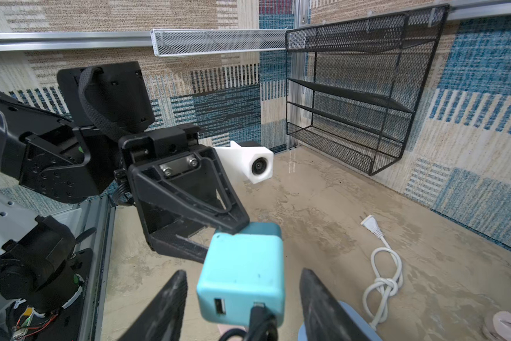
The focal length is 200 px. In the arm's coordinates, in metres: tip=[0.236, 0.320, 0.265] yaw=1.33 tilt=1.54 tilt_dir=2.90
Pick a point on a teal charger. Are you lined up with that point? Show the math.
Teal charger: at (240, 283)
Spot straight below the gripper: (242, 283)
Gap right in the image ≈ 0.000 m
Gap up in the image ≈ -0.004 m
Image right, in the arm's axes = (cos(yaw), sin(yaw)) = (cos(1.33), sin(1.33)) = (0.238, 0.971)
Image up, in the arm's axes = (-sin(yaw), cos(yaw)) = (-0.971, 0.238)
Move = gap right × image right + gap up × image up = 0.000 × (0.238, 0.971) + (-0.004) × (-0.971, 0.238) = (0.004, -0.001) m
Target = tip + move = (0.236, 0.320) + (0.004, -0.001) = (0.240, 0.319) m
Length of the move = √(0.004² + (-0.001)²) = 0.004 m
Lined up (within 0.02 m)? 0.004 < 0.02, so yes
